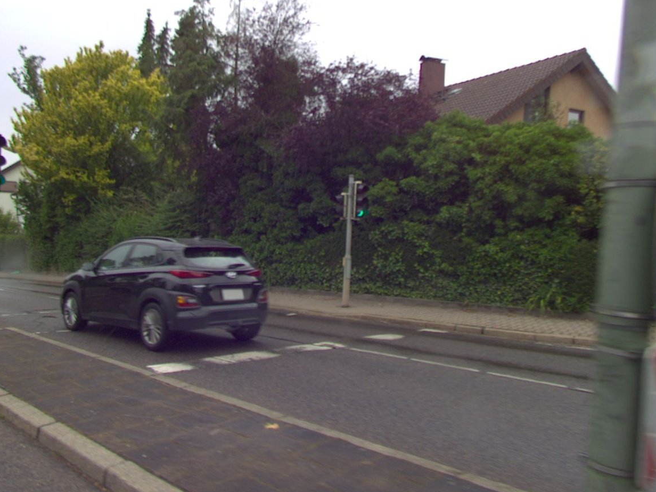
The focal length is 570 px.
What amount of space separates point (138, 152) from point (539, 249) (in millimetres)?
21037

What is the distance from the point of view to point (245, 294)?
280 inches

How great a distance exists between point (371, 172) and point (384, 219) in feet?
4.33

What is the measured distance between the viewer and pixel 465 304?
1287 cm

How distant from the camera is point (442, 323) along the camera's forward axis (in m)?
11.0

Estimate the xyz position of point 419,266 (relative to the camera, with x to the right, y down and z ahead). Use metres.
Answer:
(2.14, 0.46, 13.68)

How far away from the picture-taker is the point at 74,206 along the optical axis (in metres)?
27.5

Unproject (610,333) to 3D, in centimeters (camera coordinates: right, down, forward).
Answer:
(464, 140, 984)

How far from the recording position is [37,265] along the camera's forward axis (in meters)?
29.3

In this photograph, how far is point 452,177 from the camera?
43.8 ft

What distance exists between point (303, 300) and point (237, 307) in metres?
1.09

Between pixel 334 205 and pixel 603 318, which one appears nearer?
pixel 603 318

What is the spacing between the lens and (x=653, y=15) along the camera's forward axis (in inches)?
83.6

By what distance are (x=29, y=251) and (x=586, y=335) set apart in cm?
2896

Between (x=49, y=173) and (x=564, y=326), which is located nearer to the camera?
(x=564, y=326)

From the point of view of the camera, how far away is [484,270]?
12.7 metres

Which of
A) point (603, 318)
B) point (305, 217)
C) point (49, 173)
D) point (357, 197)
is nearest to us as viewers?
point (603, 318)

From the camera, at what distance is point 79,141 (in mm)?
24758

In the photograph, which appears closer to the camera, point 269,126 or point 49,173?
point 269,126

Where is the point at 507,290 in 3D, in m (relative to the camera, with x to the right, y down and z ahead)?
(3.78, 0.90, 12.46)

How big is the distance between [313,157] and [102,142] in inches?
599

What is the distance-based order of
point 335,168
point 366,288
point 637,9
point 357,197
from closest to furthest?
point 637,9, point 357,197, point 366,288, point 335,168

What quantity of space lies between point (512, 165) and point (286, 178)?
6.71 m
